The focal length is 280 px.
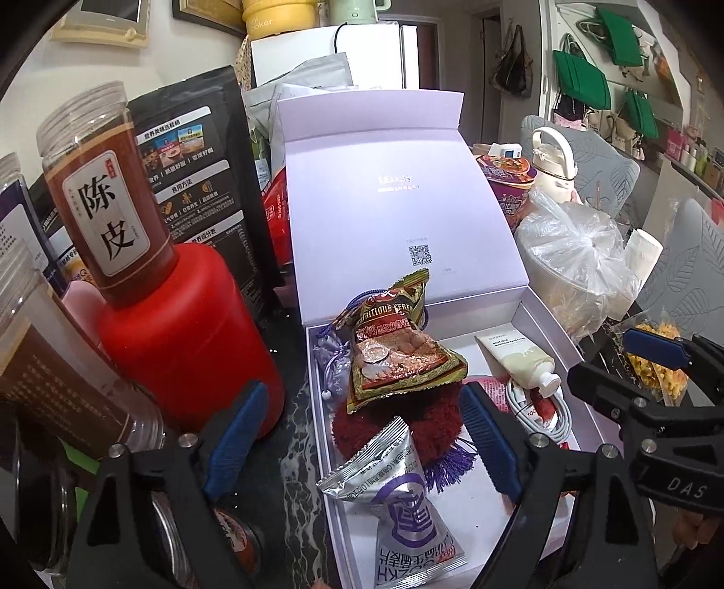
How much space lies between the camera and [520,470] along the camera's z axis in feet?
0.199

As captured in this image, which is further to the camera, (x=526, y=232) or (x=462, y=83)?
(x=462, y=83)

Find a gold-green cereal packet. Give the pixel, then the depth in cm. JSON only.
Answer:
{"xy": [398, 349], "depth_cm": 18.5}

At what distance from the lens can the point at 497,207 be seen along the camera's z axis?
26.4cm

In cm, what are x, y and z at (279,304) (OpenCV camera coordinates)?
(-9.5, -0.2, 31.5)

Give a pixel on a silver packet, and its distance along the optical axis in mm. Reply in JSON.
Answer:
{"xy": [398, 494], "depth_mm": 128}

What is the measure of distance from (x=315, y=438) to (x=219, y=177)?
0.766ft

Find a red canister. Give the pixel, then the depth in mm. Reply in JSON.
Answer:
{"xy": [180, 344], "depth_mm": 122}

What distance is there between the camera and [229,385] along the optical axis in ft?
0.527

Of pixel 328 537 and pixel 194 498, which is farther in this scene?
pixel 328 537

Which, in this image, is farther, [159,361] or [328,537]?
[328,537]

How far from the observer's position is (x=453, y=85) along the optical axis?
2376 millimetres

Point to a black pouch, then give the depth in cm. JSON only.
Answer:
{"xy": [198, 181], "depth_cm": 18.2}

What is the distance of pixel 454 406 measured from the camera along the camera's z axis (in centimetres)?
17.1

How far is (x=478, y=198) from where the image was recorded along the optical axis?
0.265 metres

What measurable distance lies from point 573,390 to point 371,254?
0.190 meters

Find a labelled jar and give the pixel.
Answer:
(94, 199)

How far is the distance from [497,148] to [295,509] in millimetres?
691

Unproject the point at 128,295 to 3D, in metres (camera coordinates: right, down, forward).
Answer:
(-0.127, -0.006, 0.112)

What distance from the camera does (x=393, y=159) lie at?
274 millimetres

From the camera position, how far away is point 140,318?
0.112 meters

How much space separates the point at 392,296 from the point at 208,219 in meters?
0.164
